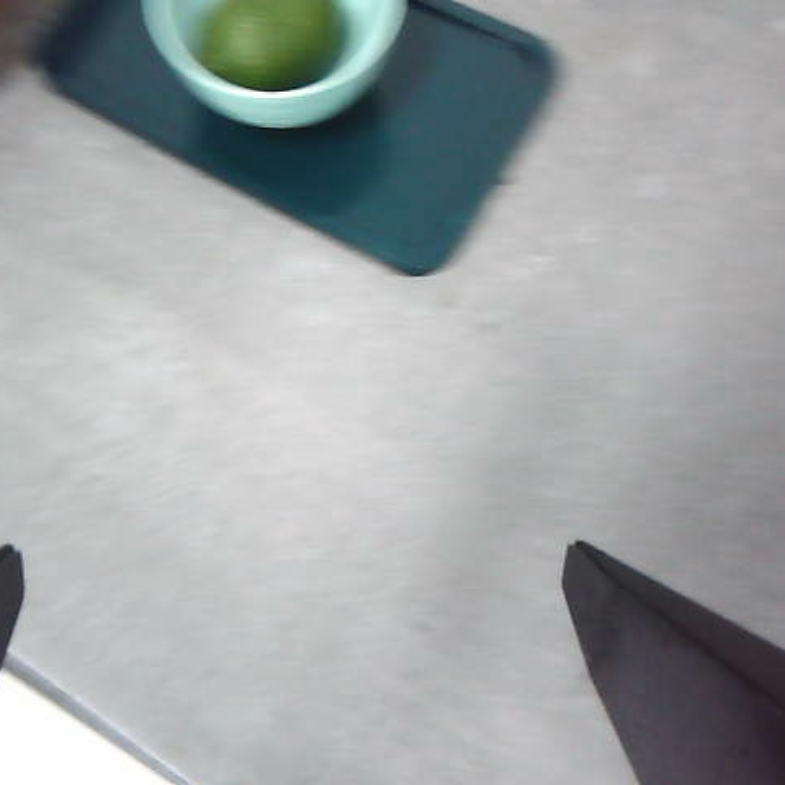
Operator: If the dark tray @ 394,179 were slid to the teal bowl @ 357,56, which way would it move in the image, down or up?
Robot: up
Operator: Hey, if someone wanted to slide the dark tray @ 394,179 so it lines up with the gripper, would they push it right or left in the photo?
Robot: left
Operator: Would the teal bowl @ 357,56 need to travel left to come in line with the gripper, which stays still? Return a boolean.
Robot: true
